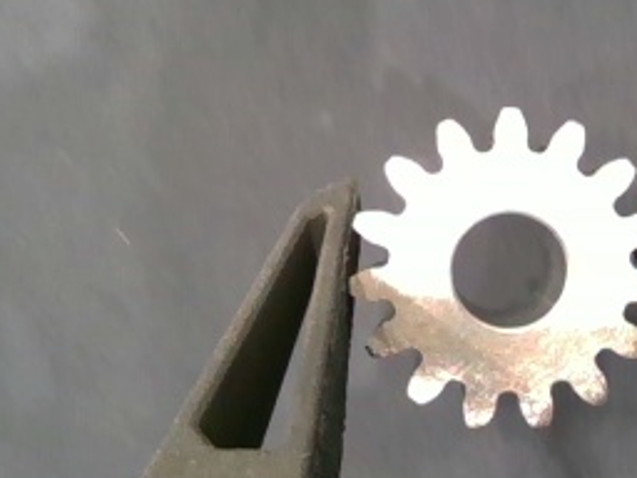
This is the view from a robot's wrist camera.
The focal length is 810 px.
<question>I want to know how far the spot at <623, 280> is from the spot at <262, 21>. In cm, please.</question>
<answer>It comes to 12.0 centimetres.</answer>
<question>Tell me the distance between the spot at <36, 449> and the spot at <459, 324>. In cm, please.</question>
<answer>13.8 centimetres or so.</answer>
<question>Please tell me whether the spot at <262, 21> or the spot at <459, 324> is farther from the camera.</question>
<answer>I think the spot at <262, 21>.</answer>
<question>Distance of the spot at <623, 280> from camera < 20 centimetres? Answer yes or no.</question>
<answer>yes</answer>
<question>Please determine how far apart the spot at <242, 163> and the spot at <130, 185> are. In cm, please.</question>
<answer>Straight line: 2.8 centimetres.</answer>
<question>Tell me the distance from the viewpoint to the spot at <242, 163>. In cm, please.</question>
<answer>Close to 19.4 centimetres.</answer>
